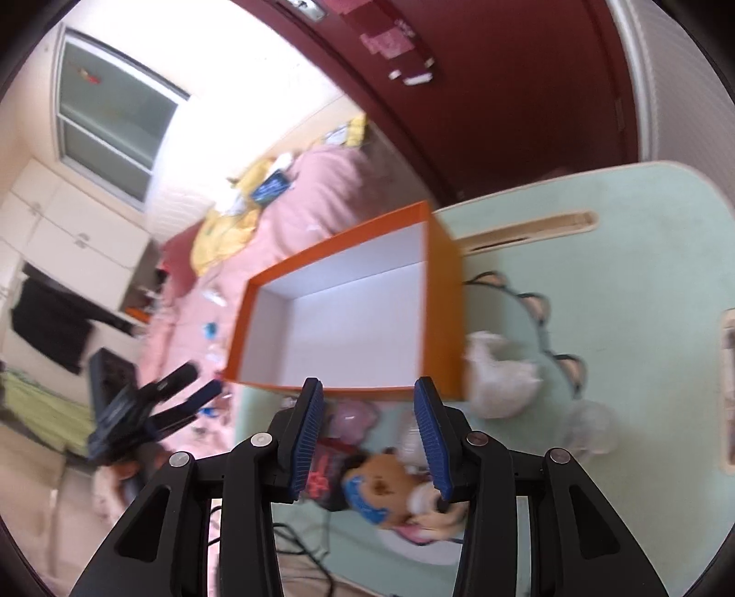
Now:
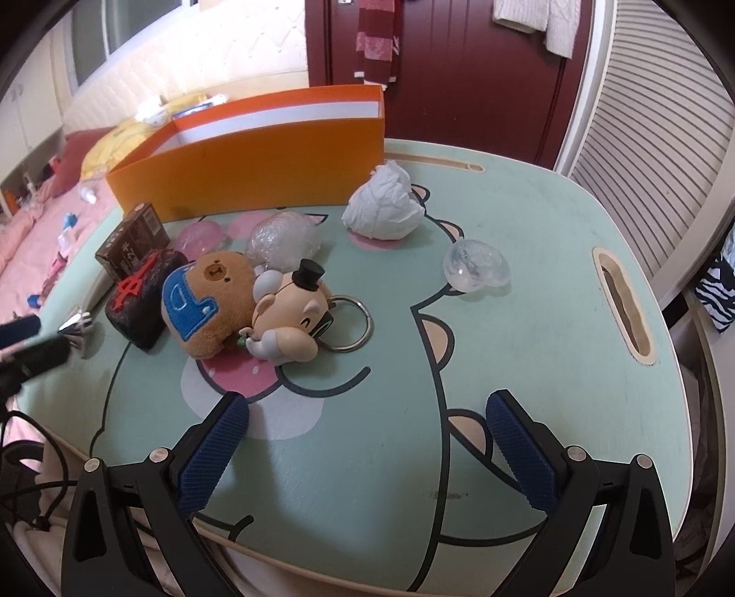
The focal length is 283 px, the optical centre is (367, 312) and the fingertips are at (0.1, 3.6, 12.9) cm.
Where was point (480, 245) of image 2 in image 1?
[590, 413]
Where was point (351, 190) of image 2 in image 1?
[457, 372]
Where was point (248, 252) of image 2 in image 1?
[398, 460]
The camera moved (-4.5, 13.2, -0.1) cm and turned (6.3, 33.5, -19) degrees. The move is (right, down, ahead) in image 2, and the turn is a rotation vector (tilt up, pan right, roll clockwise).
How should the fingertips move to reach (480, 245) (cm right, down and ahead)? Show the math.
Match in image 1: (590, 413)
Lens distortion: too large to triangulate
Depth ≈ 15.2 cm
Right of the camera ≈ 6.6 cm
Down from the camera ≈ -3.9 cm
Offset = (right, down, depth) - fingertips = (6.6, -3.9, 15.2) - (0.1, 3.6, 12.9) = (6.5, -7.5, 2.3) cm
Would closing now pinch that exact spot? no
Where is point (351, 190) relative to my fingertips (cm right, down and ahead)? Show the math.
Match in image 1: (457, 372)
Lens distortion: small
Without the rotation = (457, 372) rotated by (-6.3, -33.5, 19) degrees = (258, 405)
Shift in y = 405 - 190 = 215 px
Pixels from centre = 405 - 312 = 93 px
Depth = (focal length * move down - pixels from centre * move ahead) / shift = (283 * 13.2 - 93 * (-0.1)) / 215 = (3735.6 - (-9.3)) / 215 = 3744.9 / 215 = 17.4 cm
Right of the camera ≈ -1.0 cm
Down from the camera ≈ -8.1 cm
Offset = (right, down, depth) - fingertips = (-1.0, -8.1, 17.4) - (0.1, 3.6, 12.9) = (-1.1, -11.7, 4.5) cm
Would closing now pinch that exact spot? no
